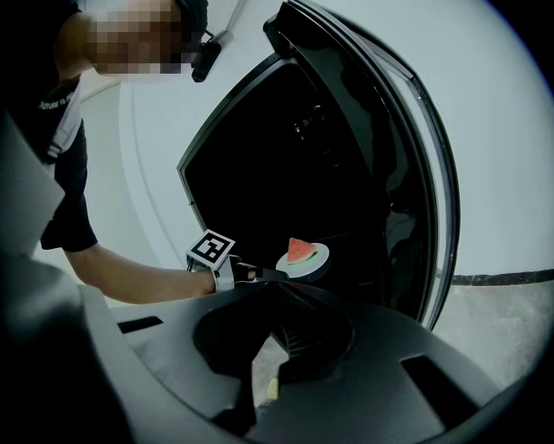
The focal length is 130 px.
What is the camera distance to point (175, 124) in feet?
1.822

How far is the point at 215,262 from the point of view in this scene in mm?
191

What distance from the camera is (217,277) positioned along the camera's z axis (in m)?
0.183

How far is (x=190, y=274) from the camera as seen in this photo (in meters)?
0.174

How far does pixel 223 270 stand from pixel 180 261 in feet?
1.902

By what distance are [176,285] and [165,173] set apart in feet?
2.267

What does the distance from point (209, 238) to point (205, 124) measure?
0.721ft

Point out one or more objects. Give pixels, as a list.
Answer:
- door (407, 156)
- fridge (260, 156)

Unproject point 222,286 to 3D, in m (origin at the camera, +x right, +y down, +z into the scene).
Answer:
(-0.088, 0.105, 0.183)

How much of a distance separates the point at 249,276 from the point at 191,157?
288 millimetres

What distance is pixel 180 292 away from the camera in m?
0.149

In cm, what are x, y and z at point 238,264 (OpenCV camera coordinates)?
(-7.1, 8.0, 22.3)

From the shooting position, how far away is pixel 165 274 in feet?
0.493

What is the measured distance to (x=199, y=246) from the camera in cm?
20.4

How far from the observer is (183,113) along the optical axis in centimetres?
57.1
